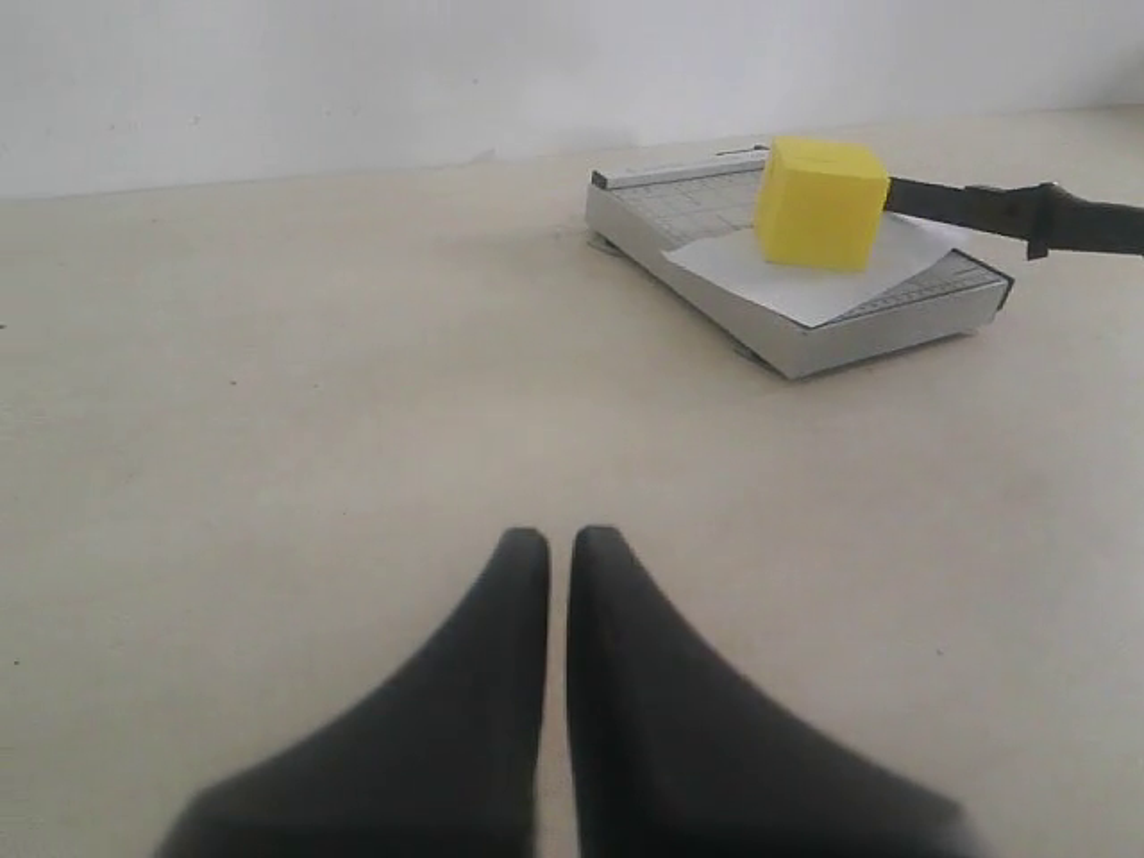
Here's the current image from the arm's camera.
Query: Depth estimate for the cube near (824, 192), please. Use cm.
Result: 51.0 cm
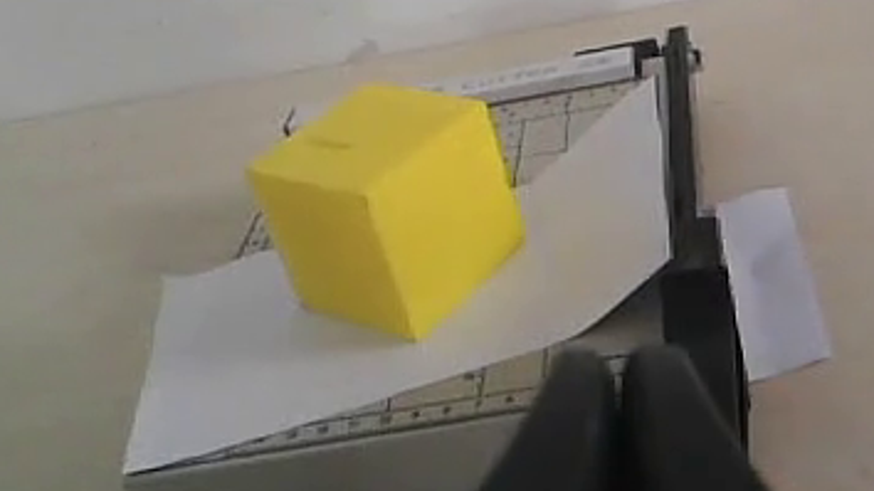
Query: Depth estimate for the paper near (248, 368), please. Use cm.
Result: 42.0 cm
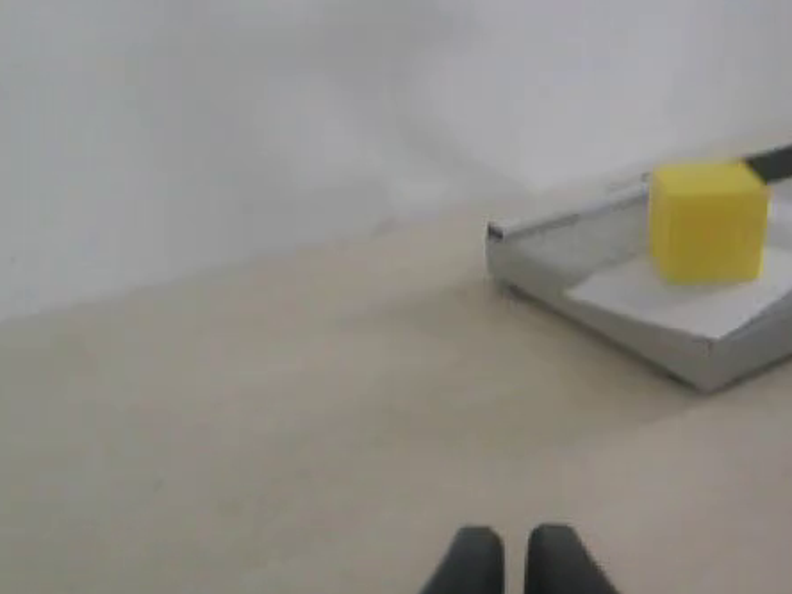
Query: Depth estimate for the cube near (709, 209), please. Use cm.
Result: 52.1 cm
